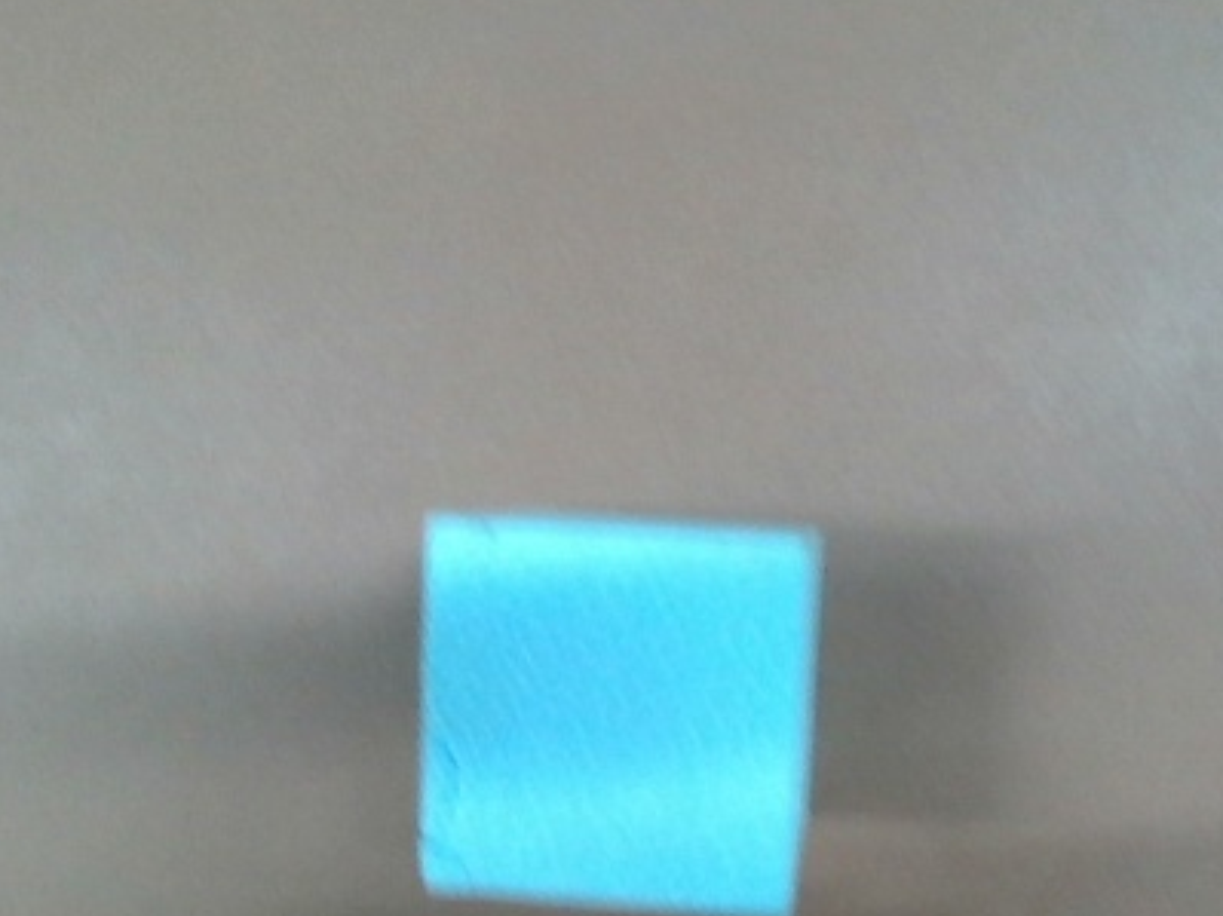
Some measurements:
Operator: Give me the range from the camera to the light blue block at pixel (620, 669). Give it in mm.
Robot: The light blue block at pixel (620, 669) sits 177 mm from the camera.
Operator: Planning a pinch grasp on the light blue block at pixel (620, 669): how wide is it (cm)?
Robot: The estimated width of the light blue block at pixel (620, 669) is 6 cm.
